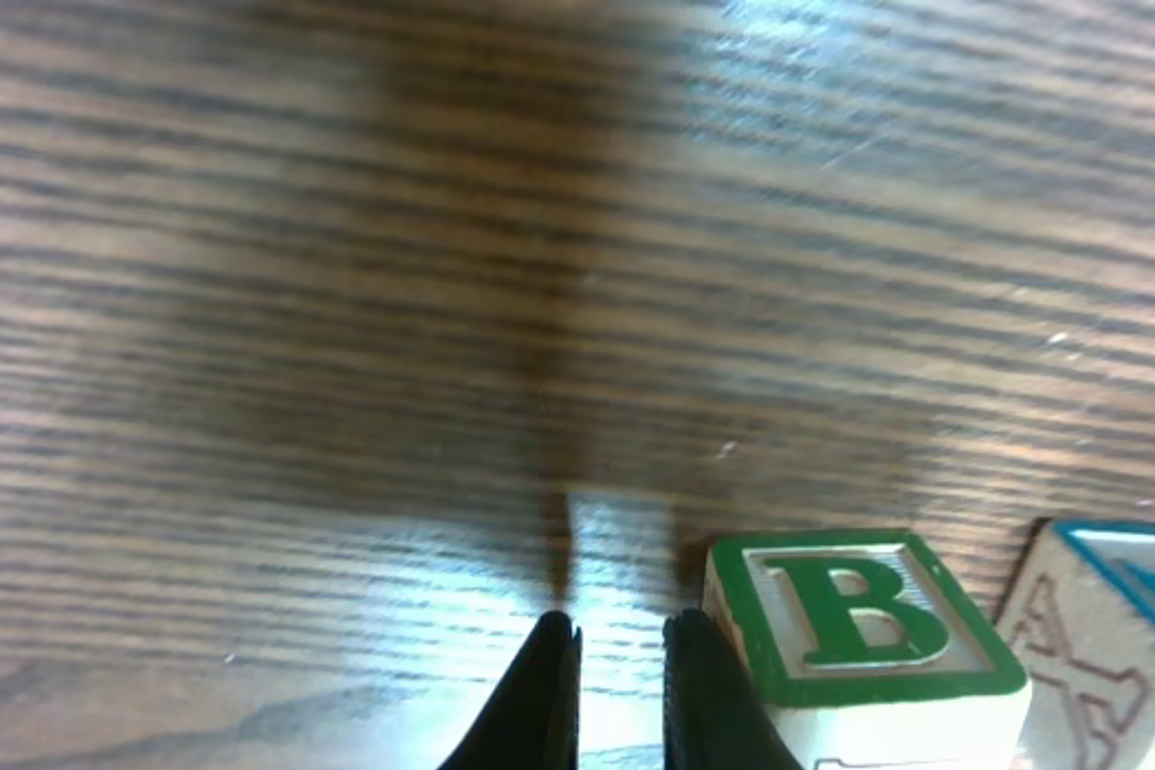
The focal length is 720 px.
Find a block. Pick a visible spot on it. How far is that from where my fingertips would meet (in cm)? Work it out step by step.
Where the fingertips would meet: at (605, 650), depth ≈ 9.5 cm
Block: at (881, 663), depth ≈ 8.3 cm
Ahead = object depth − fingertip depth = 8.3 − 9.5 = -1.2 cm
Right of the fingertips ≈ 3.2 cm
Down from the fingertips ≈ -0.3 cm
Total distance = √(ahead² + right² + down²) = √((-1.2)² + 3.2² + (-0.3)²) = 3.4 cm
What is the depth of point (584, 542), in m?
0.097
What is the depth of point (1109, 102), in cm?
7.7
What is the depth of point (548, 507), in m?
0.095
